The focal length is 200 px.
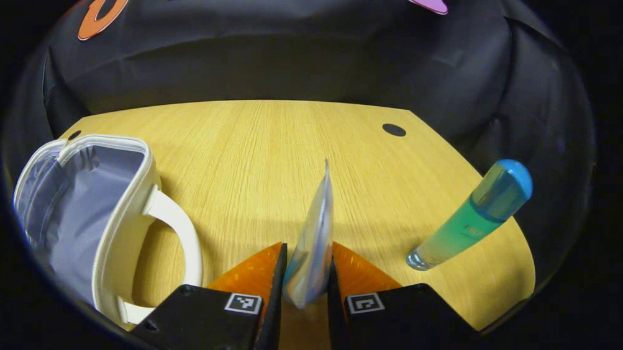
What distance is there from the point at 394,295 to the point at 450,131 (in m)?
0.615

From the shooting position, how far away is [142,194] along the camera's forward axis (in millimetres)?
130

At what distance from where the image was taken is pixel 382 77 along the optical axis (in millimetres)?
401

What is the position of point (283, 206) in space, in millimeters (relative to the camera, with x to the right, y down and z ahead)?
(-31, 39, 213)

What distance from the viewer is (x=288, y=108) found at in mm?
403

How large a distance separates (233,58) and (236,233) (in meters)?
0.386

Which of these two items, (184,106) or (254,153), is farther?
(184,106)

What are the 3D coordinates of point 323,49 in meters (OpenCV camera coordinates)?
(0.027, -0.299, 0.339)

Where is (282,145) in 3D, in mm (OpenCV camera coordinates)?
(-44, -51, 299)

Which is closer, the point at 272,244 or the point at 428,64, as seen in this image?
the point at 272,244

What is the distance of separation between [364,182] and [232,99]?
369mm

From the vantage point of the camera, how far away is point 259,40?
30.4 cm

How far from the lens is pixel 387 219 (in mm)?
213

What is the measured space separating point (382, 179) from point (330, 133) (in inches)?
5.33

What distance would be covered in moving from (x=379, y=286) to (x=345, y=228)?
0.115 m

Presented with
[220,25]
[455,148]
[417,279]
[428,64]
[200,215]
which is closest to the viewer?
[417,279]

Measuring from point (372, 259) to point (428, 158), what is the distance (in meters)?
0.248

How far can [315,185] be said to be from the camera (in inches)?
9.55

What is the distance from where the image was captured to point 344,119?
389 mm

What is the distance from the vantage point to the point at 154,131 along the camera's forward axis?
0.288 metres

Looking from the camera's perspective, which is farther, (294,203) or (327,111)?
(327,111)

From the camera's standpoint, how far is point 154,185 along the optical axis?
152 millimetres

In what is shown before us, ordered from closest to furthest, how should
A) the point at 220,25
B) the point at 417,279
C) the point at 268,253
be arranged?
the point at 268,253 < the point at 417,279 < the point at 220,25
